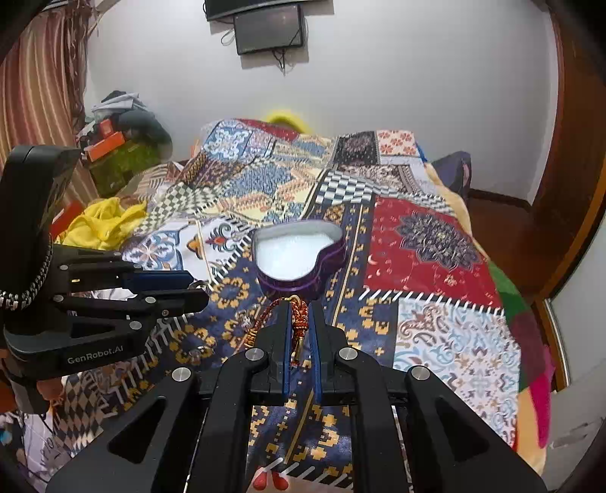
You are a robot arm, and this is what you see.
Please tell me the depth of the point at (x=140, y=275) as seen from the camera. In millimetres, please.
144

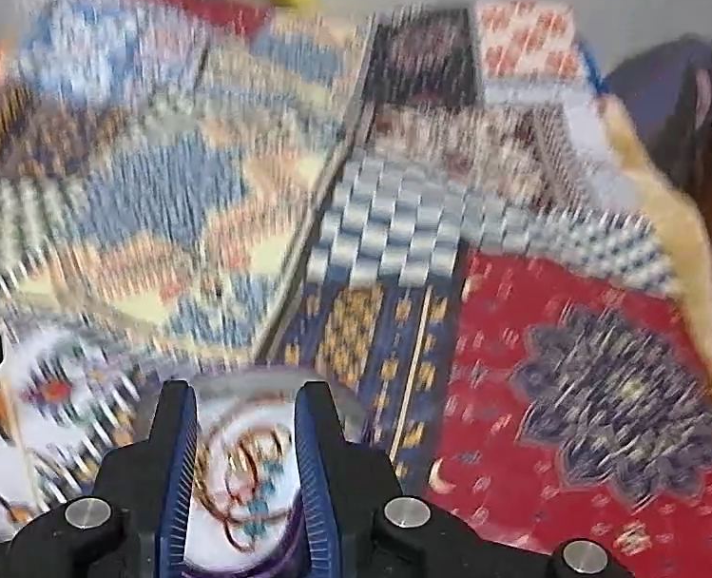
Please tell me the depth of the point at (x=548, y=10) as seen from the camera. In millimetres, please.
667

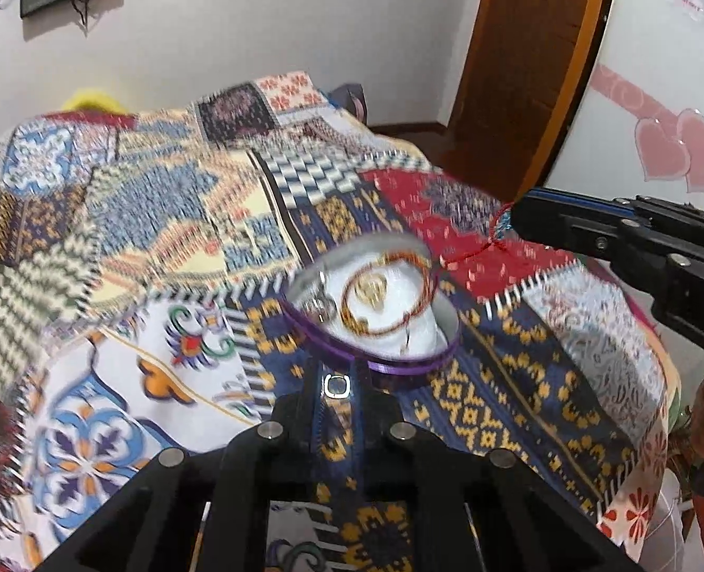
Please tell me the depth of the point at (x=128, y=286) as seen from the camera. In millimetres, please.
188

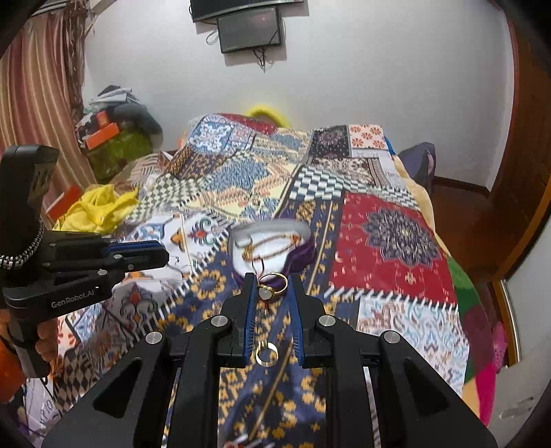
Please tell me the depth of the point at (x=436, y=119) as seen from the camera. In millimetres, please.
990

